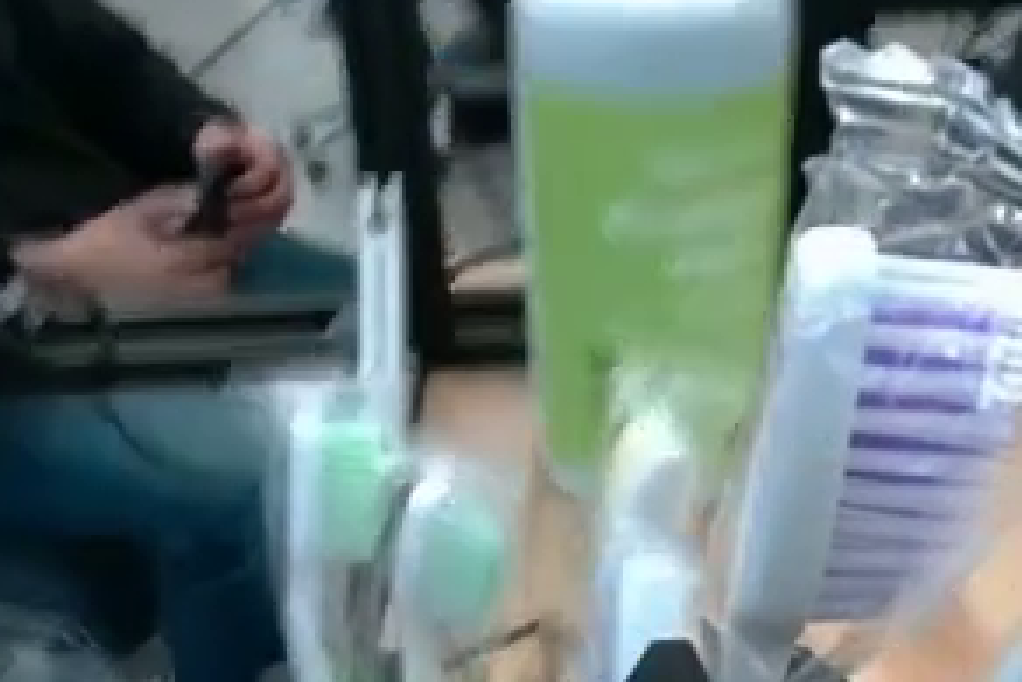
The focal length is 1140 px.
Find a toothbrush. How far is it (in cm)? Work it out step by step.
Pixel: (883, 435)
Endpoints: (755, 457), (982, 513)
Apparent size = √((982 - 755)² + (513 - 457)²) = 234 px
Actual size ≈ 1.9 cm
Distance = focal length · actual size / apparent size = 1140 · 1.9 / 234 = 9.3 cm
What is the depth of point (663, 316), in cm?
44.9
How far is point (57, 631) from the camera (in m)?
0.984
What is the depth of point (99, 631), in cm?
94.6
